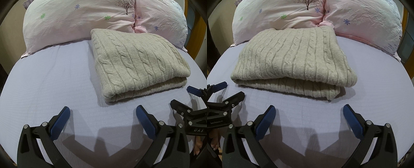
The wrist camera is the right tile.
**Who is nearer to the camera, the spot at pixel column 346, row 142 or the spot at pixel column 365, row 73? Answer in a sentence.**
Of the spot at pixel column 346, row 142 and the spot at pixel column 365, row 73, the one in front from the camera's view is the spot at pixel column 346, row 142.

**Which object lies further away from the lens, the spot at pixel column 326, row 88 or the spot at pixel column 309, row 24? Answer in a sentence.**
As for the spot at pixel column 326, row 88 and the spot at pixel column 309, row 24, the farther away is the spot at pixel column 309, row 24.

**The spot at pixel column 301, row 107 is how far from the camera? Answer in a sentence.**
The picture puts the spot at pixel column 301, row 107 at a depth of 0.114 m.

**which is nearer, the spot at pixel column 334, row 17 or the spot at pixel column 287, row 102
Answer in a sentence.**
Comparing the spot at pixel column 334, row 17 and the spot at pixel column 287, row 102, the smaller distance from the camera belongs to the spot at pixel column 287, row 102.

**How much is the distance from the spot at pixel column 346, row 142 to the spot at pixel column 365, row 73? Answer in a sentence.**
Measured point to point, the spot at pixel column 346, row 142 and the spot at pixel column 365, row 73 are 0.151 m apart.

